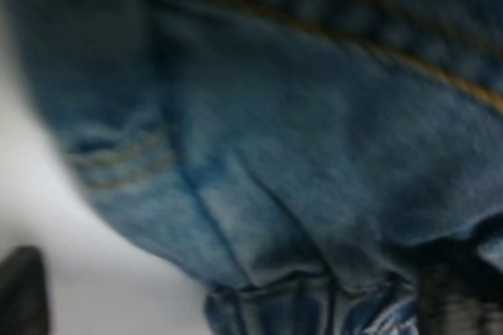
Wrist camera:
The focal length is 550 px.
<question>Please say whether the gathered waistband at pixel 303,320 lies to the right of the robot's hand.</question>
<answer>Yes</answer>
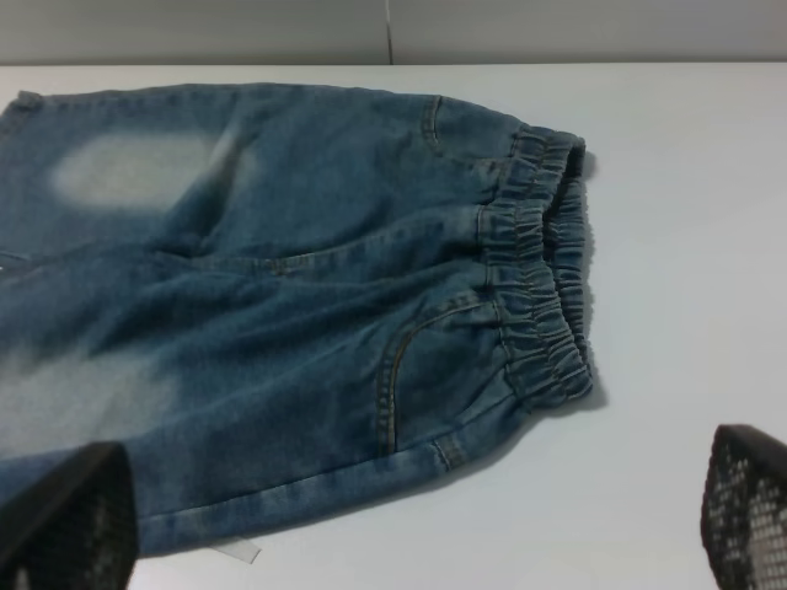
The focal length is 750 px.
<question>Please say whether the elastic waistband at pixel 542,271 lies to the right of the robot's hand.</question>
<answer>Yes</answer>
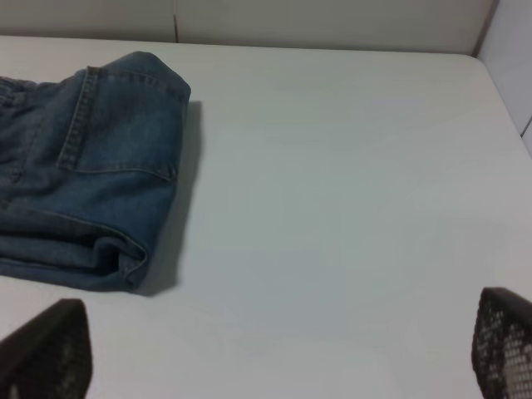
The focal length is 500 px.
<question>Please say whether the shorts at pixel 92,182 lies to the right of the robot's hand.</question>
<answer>No</answer>
